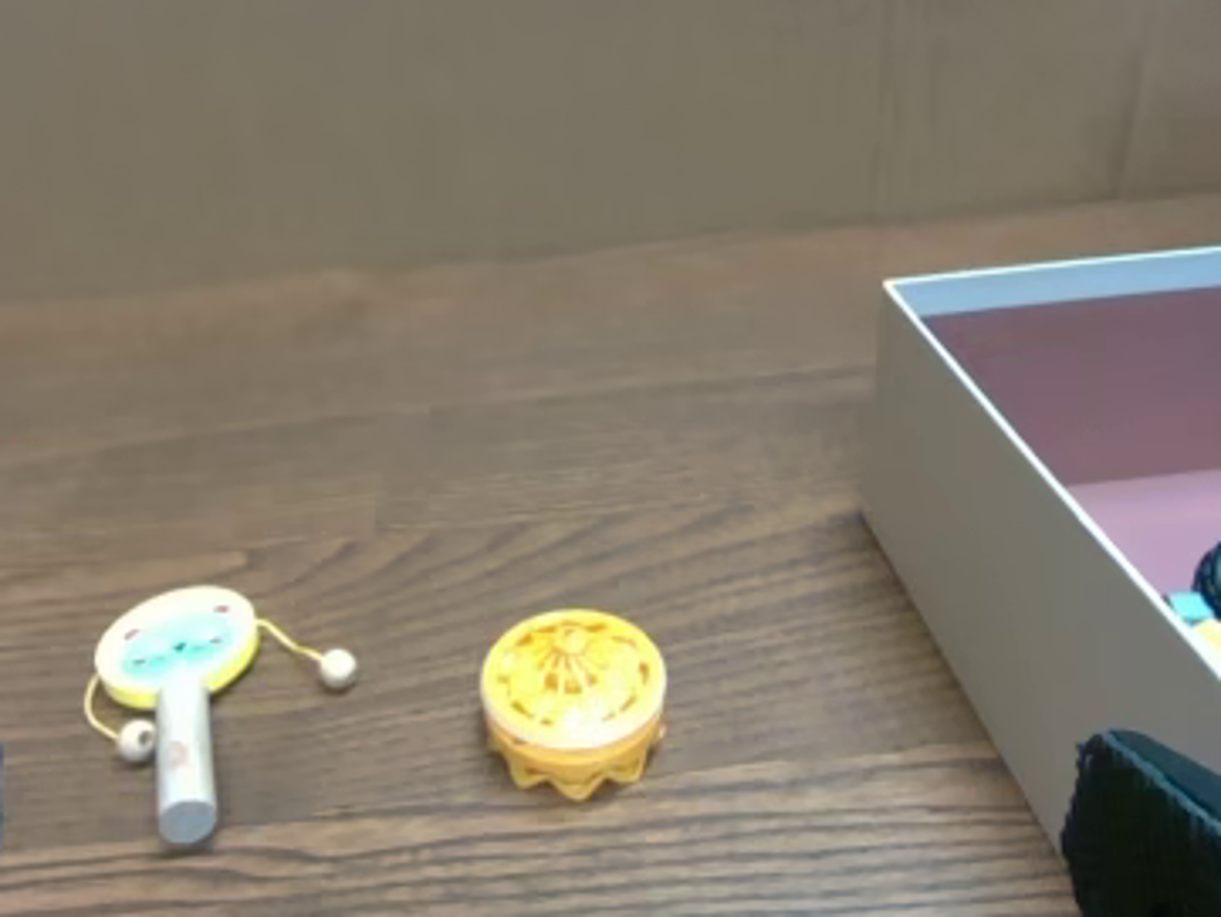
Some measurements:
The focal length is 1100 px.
Measured side to side, is the round yellow toy at pixel (x=573, y=681) larger than 6.1 centimeters? Answer in JSON.
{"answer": false}
